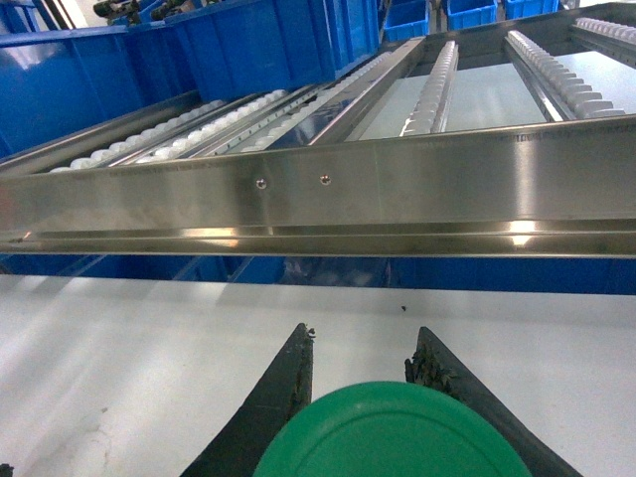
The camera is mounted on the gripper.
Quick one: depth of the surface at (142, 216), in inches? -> roughly 15.3 inches
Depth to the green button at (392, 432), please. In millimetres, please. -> roughly 63 millimetres
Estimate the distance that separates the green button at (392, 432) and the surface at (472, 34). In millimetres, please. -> roughly 1165 millimetres
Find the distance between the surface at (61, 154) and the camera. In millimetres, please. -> roughly 605 millimetres
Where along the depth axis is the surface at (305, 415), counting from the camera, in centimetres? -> roughly 6.8 centimetres
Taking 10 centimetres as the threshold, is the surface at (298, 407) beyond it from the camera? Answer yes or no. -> no
